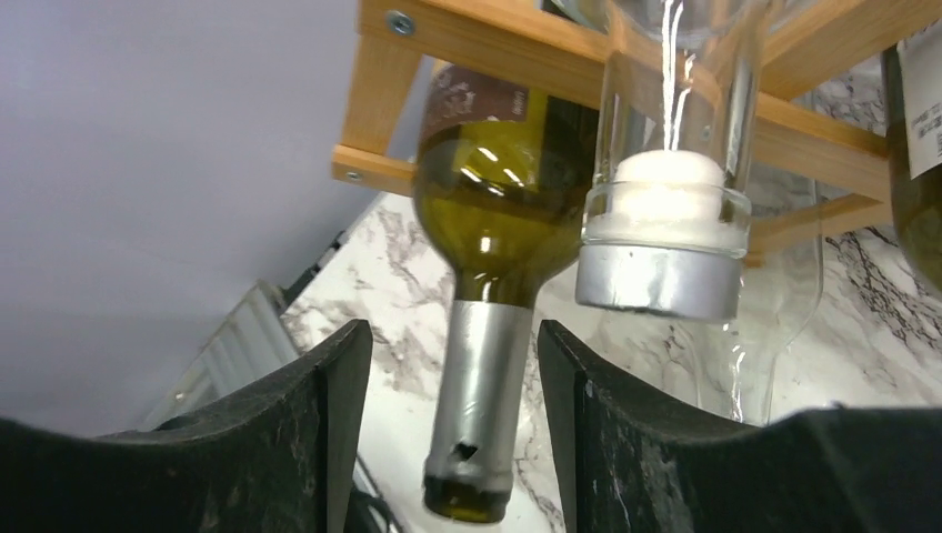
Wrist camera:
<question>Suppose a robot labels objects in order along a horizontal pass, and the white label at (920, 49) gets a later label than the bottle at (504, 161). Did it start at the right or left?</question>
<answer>left</answer>
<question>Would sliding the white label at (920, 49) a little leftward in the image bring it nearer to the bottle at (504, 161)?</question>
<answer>yes</answer>
